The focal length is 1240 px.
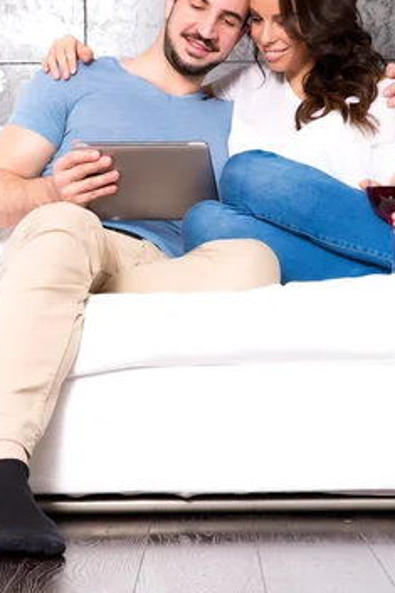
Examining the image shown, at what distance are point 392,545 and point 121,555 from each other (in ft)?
1.48

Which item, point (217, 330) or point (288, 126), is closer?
point (217, 330)

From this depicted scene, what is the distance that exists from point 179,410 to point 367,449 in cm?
36

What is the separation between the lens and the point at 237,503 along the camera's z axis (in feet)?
7.72

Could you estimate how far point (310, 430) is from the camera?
2.33 meters

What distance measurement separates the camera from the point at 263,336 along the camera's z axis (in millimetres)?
2330

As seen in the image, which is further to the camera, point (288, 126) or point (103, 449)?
point (288, 126)

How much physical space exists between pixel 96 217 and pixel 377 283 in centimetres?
59

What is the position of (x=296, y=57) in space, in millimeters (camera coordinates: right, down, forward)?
(250, -603, 3116)

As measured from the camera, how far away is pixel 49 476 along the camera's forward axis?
2.34m

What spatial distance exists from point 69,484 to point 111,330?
303 millimetres

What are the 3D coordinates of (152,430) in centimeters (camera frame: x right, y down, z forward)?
(-9, 25, 233)

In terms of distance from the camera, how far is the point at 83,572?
6.12ft

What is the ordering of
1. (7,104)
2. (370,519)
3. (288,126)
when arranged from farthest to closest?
(7,104)
(288,126)
(370,519)

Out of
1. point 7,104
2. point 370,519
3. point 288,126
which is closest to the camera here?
point 370,519

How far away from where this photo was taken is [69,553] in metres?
2.01

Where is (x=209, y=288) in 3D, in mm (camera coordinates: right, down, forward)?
(24, -17, 2539)

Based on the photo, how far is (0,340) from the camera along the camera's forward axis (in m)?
2.19

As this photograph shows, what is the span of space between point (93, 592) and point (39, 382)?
0.53m

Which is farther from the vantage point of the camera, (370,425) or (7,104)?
(7,104)

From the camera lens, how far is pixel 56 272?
2.28m

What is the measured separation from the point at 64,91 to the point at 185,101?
12.2 inches

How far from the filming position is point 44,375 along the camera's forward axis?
7.18 feet
